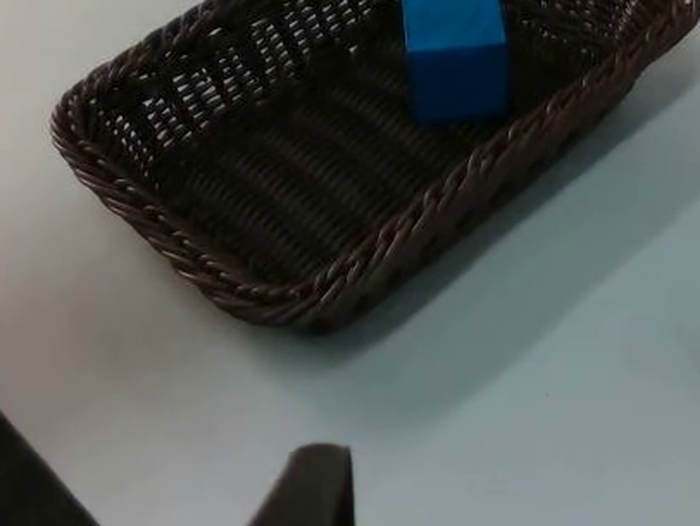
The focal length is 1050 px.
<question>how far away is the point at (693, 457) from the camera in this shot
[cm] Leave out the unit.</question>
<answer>41.9</answer>
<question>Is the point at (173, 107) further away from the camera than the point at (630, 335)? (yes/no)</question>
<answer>yes</answer>
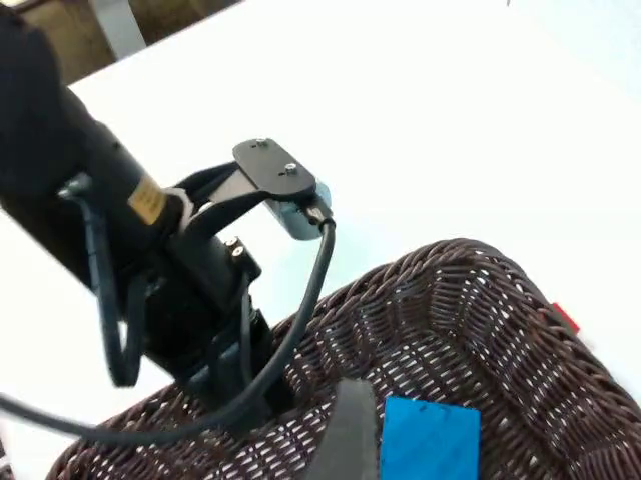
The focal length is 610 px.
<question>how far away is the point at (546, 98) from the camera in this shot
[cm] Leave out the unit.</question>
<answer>66.3</answer>
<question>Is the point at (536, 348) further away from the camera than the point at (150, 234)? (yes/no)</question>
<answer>yes</answer>
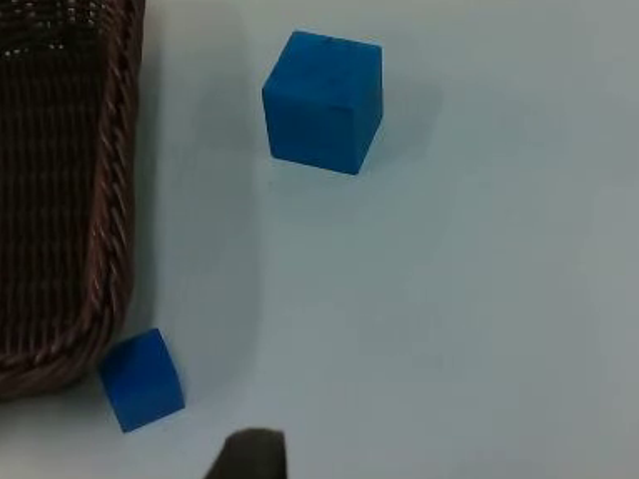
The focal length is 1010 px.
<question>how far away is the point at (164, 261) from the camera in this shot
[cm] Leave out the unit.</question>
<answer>50.1</answer>
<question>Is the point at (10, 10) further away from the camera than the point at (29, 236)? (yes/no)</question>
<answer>yes</answer>
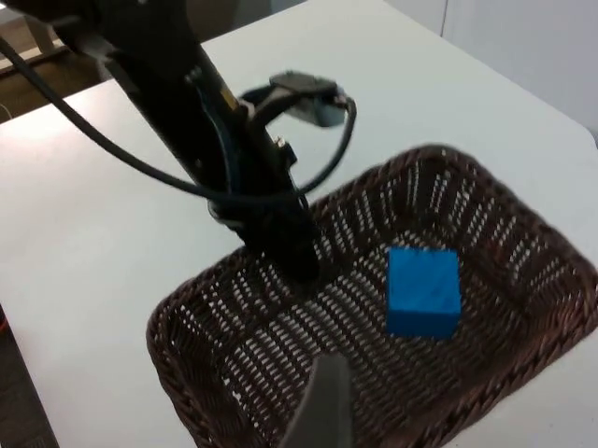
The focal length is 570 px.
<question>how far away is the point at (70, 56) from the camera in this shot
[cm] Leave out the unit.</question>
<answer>230.4</answer>
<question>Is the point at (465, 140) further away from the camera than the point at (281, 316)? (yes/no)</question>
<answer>yes</answer>
